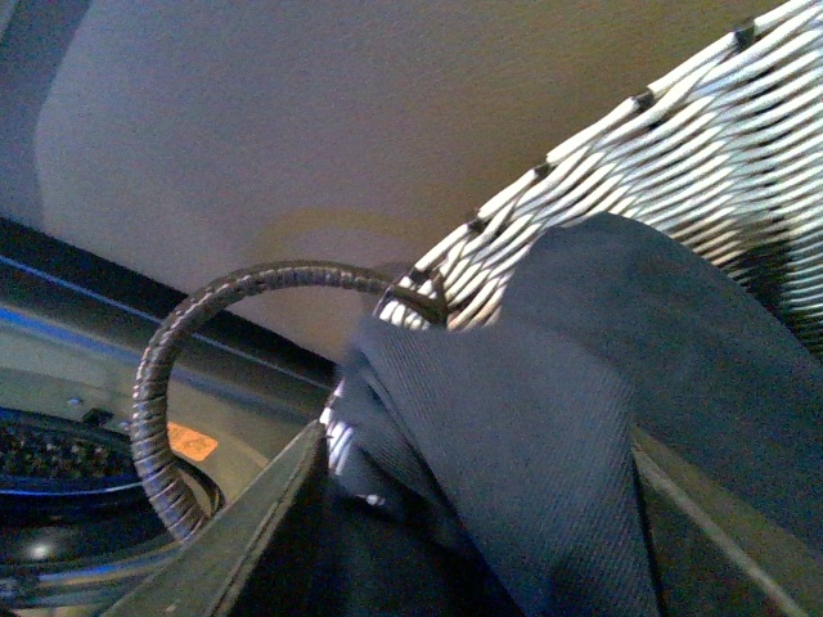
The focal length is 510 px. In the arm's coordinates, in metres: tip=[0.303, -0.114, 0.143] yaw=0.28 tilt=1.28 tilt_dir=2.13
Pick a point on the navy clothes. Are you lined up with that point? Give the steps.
Navy clothes: pixel (553, 426)
Going straight down, the gripper lands at: (466, 436)
Offset right in the image ≈ 0.017 m
Offset up in the image ≈ -0.001 m
Image right, in the arm's axes = (cos(yaw), sin(yaw)) = (cos(0.28), sin(0.28)) = (0.961, 0.276)
Image up, in the arm's axes = (-sin(yaw), cos(yaw)) = (-0.276, 0.961)
Move = offset right × image right + offset up × image up = 0.017 × (0.961, 0.276) + (-0.001) × (-0.276, 0.961) = (0.017, 0.004) m
New position = tip + move = (0.303, -0.114) + (0.017, 0.004) = (0.320, -0.110) m
Distance to move = √(0.017² + 0.004²) = 0.017 m
Lined up (within 0.02 m)? 0.017 < 0.02, so yes
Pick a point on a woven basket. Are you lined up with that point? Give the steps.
Woven basket: pixel (668, 167)
Going straight down, the gripper lands at: (466, 436)
Offset right in the image ≈ 0.047 m
Offset up in the image ≈ 0.137 m
Image right, in the arm's axes = (cos(yaw), sin(yaw)) = (cos(0.28), sin(0.28)) = (0.961, 0.276)
Image up, in the arm's axes = (-sin(yaw), cos(yaw)) = (-0.276, 0.961)
Move = offset right × image right + offset up × image up = 0.047 × (0.961, 0.276) + 0.137 × (-0.276, 0.961) = (0.007, 0.145) m
New position = tip + move = (0.303, -0.114) + (0.007, 0.145) = (0.310, 0.031) m
Distance to move = √(0.007² + 0.145²) = 0.145 m
Lined up (within 0.02 m)? 0.145 ≥ 0.02, so no
